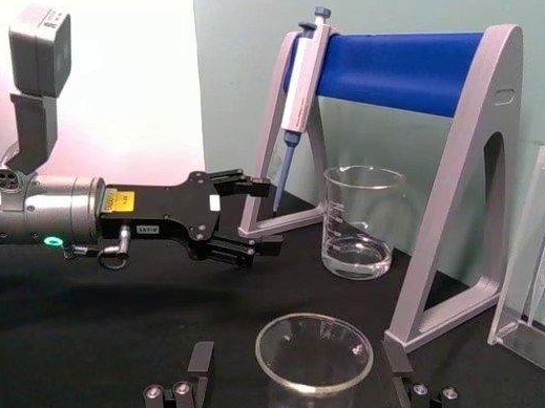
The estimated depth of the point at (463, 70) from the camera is 340 millimetres.
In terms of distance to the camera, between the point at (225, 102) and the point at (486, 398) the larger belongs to the point at (225, 102).
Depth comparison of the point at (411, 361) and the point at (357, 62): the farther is the point at (357, 62).
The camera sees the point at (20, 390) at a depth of 324 millimetres.
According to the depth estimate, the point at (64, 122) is 957 millimetres from the camera.
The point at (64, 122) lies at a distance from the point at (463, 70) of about 887 millimetres.
